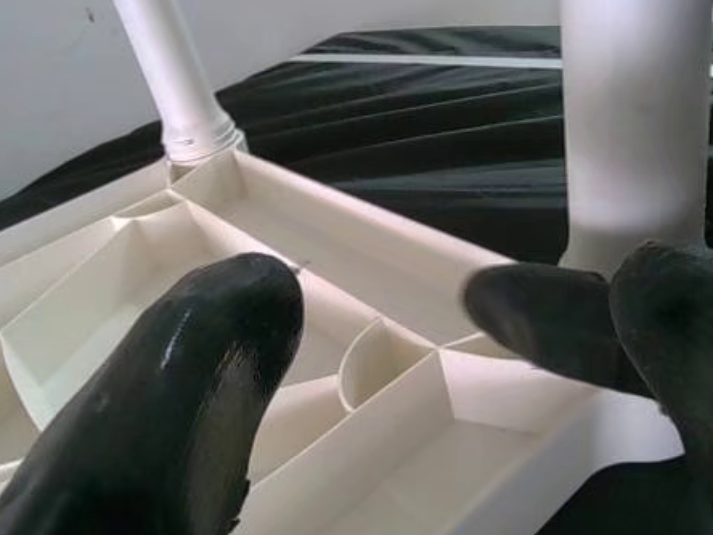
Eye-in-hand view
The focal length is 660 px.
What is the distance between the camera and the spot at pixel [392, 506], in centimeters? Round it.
20

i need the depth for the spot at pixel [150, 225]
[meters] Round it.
0.37

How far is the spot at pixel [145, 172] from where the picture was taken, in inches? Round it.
16

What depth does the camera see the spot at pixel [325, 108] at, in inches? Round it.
22

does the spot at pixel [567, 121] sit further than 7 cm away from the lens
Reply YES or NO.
YES

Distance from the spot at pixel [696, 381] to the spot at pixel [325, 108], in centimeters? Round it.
51

